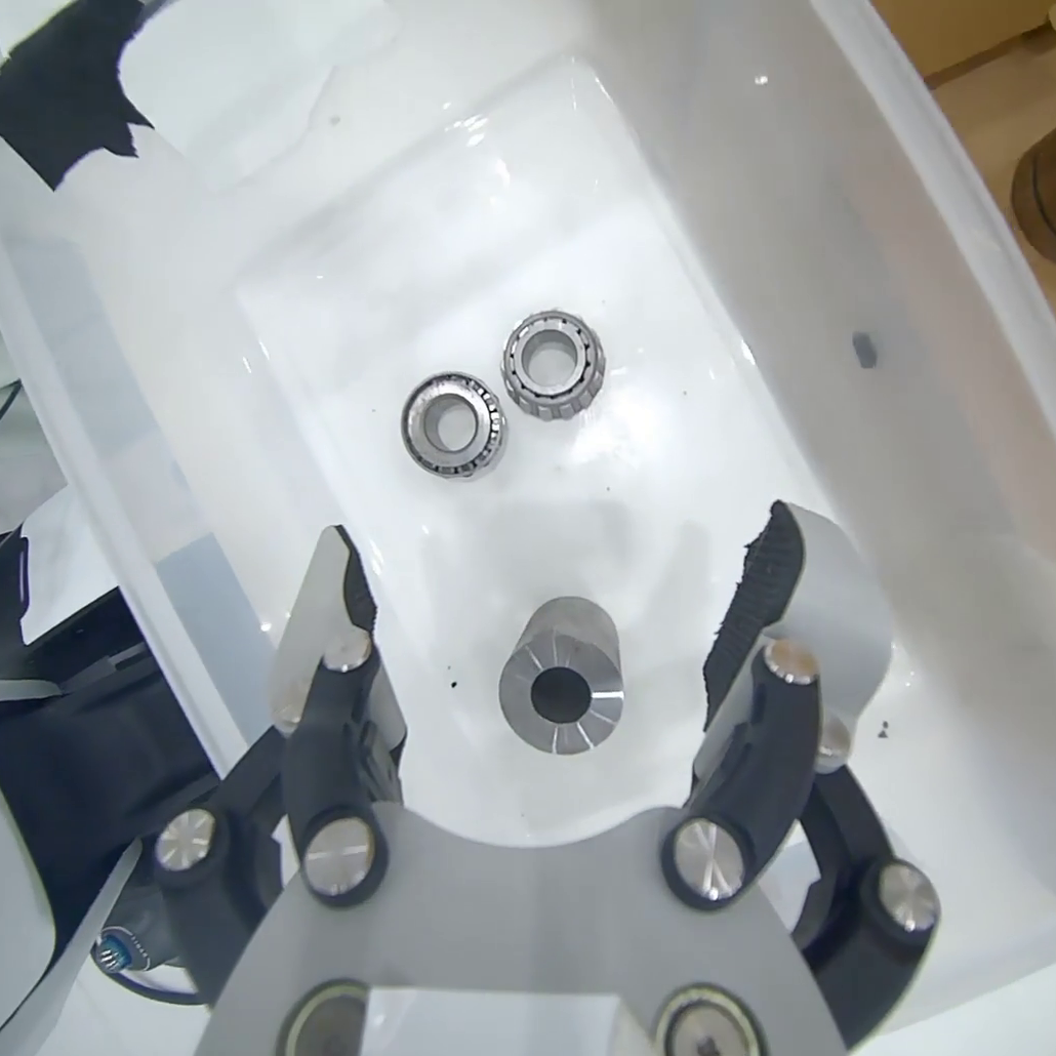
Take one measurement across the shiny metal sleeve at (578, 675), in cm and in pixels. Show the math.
True span ≈ 3.6 cm
Endpoints: (501, 675), (621, 675)
Span in the image = 621 - 501 = 120 px
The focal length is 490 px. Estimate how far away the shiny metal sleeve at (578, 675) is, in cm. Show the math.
Distance from the camera = focal length * true span / span in the image = 490 * 3.6 / 120 = 14.7 cm
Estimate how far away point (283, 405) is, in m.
0.203
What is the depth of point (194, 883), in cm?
6.4
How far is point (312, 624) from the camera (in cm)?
9.2
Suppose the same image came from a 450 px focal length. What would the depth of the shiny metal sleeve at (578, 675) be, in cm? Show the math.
Distance from the camera = focal length * true span / span in the image = 450 * 3.6 / 120 = 13.5 cm
